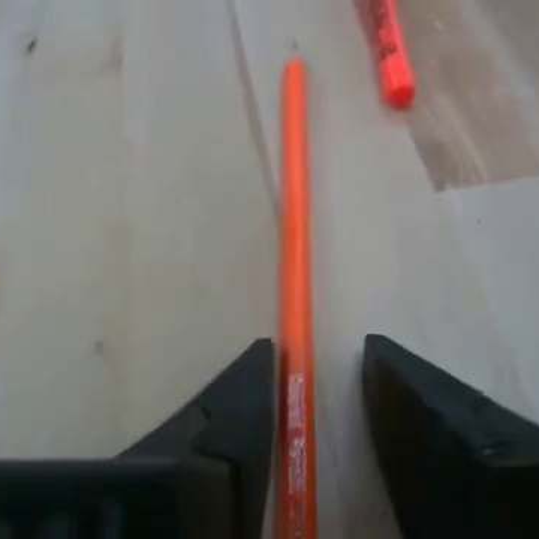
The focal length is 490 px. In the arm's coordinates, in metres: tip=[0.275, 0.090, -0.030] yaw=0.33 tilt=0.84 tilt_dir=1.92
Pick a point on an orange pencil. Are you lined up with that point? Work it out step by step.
Orange pencil: pixel (294, 225)
Going straight down, the gripper lands at: (318, 354)
Error right in the picture ~ -0.005 m
Error up in the picture ~ 0.027 m
Picture right, in the arm's axes = (cos(yaw), sin(yaw)) = (cos(0.33), sin(0.33)) = (0.946, 0.324)
Picture up, in the arm's axes = (-sin(yaw), cos(yaw)) = (-0.324, 0.946)
Move = error right * picture right + error up * picture up = -0.005 * (0.946, 0.324) + 0.027 * (-0.324, 0.946) = (-0.013, 0.024) m
Goal = tip + move = (0.275, 0.090) + (-0.013, 0.024) = (0.262, 0.114) m
Length of the move = sqrt((-0.013)**2 + 0.024**2) = 0.027 m
Lined up (within 0.02 m)? 0.027 >= 0.02, so no
